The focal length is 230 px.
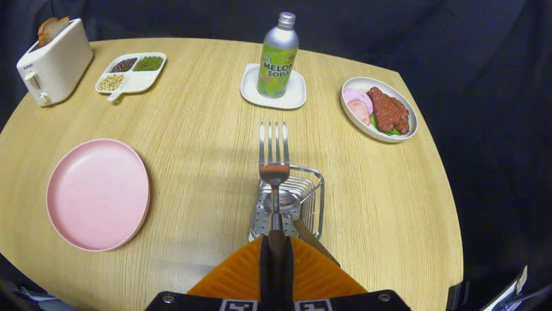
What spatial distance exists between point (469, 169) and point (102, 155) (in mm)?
977

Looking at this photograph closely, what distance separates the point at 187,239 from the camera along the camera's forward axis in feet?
0.95

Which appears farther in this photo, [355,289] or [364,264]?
[364,264]

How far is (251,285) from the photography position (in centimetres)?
8.7

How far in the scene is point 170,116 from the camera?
0.41 metres

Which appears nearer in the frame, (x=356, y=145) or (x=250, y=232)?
(x=250, y=232)

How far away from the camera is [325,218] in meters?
0.34

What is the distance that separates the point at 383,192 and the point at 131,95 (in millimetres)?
555

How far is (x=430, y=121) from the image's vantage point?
0.67 meters

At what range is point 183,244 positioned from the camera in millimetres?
284

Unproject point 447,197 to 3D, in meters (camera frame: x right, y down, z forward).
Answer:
(0.370, 0.110, 0.392)

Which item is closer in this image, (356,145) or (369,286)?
(369,286)

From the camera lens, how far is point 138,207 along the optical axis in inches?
11.43

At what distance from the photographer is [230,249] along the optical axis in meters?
0.29

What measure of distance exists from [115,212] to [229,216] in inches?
7.08

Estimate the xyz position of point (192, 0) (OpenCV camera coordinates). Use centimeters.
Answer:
(-25.4, -52.8, 50.9)

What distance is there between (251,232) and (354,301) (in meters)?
0.25
